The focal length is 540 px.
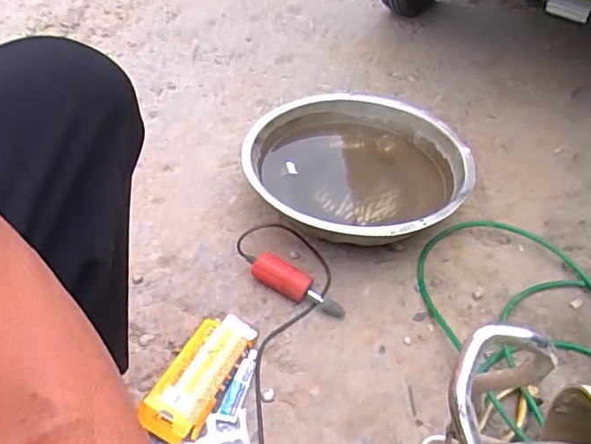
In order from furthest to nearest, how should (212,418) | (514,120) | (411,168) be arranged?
1. (514,120)
2. (411,168)
3. (212,418)

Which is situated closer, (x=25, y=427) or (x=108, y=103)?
(x=25, y=427)

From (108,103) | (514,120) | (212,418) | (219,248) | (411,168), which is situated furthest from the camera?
(514,120)

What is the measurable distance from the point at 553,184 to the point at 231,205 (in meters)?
0.661

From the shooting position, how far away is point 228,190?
0.986 meters

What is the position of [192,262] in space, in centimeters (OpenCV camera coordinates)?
(-16.3, 6.5, 86.0)

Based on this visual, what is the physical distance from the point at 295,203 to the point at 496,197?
0.420 meters

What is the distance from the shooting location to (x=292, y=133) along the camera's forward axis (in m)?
1.085

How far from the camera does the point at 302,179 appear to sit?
38.42 inches

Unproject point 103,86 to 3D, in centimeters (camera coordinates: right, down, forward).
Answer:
(-14.2, -10.0, 40.2)

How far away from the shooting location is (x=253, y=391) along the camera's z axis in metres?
0.710

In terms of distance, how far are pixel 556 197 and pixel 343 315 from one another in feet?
1.821

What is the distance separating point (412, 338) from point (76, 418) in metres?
0.653

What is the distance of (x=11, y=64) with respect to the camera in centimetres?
39.6

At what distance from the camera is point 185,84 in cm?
122.7

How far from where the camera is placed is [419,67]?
4.717ft

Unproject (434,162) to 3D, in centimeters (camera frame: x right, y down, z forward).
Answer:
(26.2, -11.2, 103.2)

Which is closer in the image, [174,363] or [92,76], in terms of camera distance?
[92,76]

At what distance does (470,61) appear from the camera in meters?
1.474

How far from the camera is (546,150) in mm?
1218

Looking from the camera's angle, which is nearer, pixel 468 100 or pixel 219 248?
pixel 219 248

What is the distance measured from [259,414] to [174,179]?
1.623ft

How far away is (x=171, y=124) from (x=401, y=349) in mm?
644
